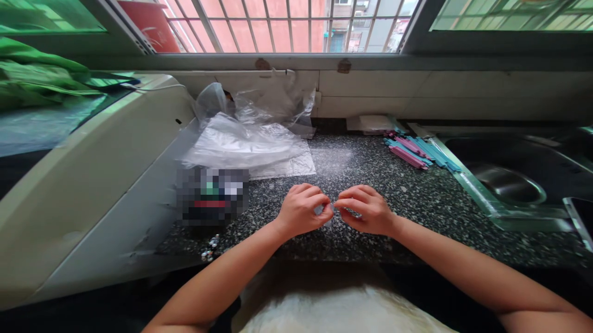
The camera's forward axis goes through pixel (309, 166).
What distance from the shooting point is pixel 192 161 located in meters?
0.382

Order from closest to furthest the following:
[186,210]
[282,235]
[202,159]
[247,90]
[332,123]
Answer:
[282,235]
[186,210]
[202,159]
[247,90]
[332,123]

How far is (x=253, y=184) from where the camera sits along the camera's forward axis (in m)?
0.373

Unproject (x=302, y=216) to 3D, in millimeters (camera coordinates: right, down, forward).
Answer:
(-11, 101, 224)

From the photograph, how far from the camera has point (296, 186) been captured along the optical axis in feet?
0.875

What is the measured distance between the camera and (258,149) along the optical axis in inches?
14.42

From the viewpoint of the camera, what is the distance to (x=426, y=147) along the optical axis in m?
0.455

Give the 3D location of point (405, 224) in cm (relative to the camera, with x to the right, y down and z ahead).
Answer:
(15.7, 12.8, 24.1)

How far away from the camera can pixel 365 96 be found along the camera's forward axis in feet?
1.681

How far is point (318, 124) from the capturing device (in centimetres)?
57.5

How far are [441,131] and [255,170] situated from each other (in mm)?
666

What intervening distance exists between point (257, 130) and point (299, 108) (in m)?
0.173

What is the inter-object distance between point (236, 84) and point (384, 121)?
51.6cm

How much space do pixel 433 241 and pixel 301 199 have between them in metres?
0.223

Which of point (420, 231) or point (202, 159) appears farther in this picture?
point (202, 159)

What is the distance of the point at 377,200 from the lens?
235 mm

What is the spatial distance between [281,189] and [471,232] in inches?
16.22

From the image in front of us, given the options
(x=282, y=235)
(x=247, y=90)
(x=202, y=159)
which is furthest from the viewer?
(x=247, y=90)

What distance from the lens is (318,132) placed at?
0.533 metres

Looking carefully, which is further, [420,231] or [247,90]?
[247,90]

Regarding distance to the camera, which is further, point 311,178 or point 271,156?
point 271,156

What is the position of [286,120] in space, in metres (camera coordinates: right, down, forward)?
(-0.085, -0.219, 0.520)

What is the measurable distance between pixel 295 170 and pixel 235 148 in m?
0.163
